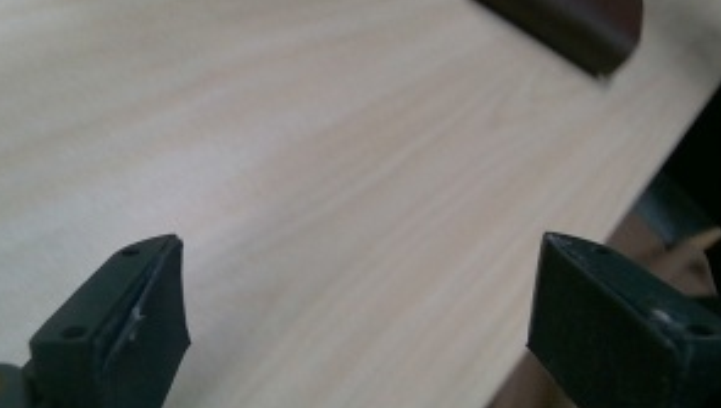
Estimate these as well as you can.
lens-to-spot at pixel (399, 120) distance: 8.8 in
the spot at pixel (76, 162) depth estimate: 5.8 in
the spot at pixel (282, 230) depth: 6.7 in
extra depth of the spot at pixel (438, 145) over the spot at pixel (145, 164): 2.7 in
the spot at pixel (460, 399) z-depth: 6.7 in
distance camera to the spot at pixel (277, 184): 7.0 in
real distance the spot at pixel (399, 120) to the spot at pixel (145, 164): 4.2 in
